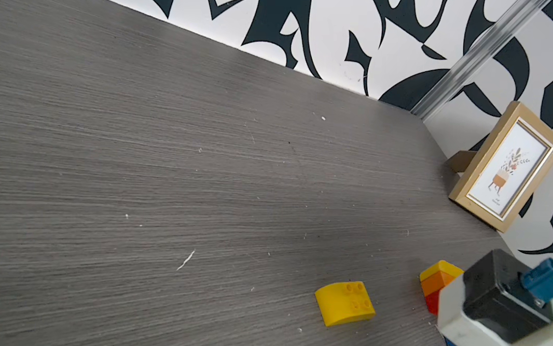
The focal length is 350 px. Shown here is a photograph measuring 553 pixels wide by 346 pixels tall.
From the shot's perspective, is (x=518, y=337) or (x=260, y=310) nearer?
(x=518, y=337)

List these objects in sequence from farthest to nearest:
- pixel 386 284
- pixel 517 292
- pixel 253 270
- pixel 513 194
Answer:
1. pixel 513 194
2. pixel 386 284
3. pixel 253 270
4. pixel 517 292

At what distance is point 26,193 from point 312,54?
549 mm

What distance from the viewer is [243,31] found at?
1.946ft

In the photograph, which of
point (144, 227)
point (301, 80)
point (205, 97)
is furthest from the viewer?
point (301, 80)

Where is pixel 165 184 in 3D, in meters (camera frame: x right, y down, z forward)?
(-0.101, 0.011, 0.317)

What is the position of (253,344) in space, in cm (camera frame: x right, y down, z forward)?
(-1.8, 12.6, 26.2)

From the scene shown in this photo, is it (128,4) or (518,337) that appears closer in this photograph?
(518,337)

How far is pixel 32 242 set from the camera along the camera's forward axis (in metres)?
0.225

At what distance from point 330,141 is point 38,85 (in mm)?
379

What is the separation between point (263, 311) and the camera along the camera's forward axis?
28.7cm

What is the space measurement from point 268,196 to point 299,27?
0.364m

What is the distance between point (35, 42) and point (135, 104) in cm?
10.1

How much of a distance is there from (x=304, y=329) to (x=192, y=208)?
0.468ft

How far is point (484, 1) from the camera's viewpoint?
780 mm

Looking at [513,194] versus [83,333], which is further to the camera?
[513,194]

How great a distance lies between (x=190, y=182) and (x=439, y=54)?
72.8cm

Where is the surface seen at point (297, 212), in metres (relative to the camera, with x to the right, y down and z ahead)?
(0.024, 0.043, 0.396)

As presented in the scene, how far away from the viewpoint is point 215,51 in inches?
20.66

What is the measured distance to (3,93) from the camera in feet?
0.939

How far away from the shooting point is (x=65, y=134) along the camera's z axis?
0.293 m

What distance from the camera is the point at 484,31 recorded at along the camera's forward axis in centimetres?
85.0

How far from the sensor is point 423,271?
46.4 cm
